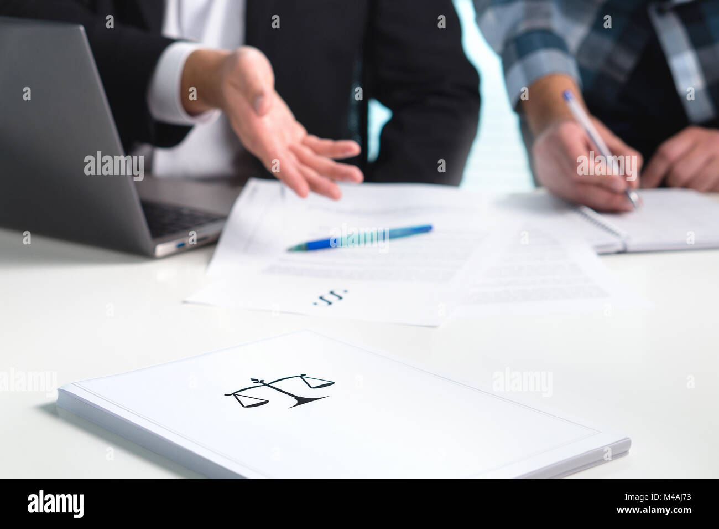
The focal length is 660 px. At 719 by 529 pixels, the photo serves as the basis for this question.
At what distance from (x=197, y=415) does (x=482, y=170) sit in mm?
2762

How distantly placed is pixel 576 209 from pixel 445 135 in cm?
42

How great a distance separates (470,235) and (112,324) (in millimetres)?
376

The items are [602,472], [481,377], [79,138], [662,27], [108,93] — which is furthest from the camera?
[662,27]

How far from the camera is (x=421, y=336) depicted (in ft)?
1.50

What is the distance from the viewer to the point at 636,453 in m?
0.31

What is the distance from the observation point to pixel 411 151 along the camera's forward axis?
1151mm

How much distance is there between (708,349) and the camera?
438mm

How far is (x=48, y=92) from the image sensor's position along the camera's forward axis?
57cm

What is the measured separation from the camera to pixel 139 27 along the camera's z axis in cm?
108

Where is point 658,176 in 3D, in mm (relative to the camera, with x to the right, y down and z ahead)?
(475, -139, 1050)

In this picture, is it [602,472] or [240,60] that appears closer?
[602,472]

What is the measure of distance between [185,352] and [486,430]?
206mm

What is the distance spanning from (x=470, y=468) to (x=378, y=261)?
1.17 feet

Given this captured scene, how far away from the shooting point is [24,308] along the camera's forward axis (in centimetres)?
50

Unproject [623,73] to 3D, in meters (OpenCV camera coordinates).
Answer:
(0.46, -0.33, 1.16)

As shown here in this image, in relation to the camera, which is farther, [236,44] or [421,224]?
[236,44]

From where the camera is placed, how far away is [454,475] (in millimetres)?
267

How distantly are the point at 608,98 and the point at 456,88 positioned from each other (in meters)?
0.28

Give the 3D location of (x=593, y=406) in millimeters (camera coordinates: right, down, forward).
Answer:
(125, 76, 354)

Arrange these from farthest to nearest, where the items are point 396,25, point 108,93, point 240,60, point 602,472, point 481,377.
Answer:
point 396,25
point 108,93
point 240,60
point 481,377
point 602,472

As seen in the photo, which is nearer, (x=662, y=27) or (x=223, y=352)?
(x=223, y=352)

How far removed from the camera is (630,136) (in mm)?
1211
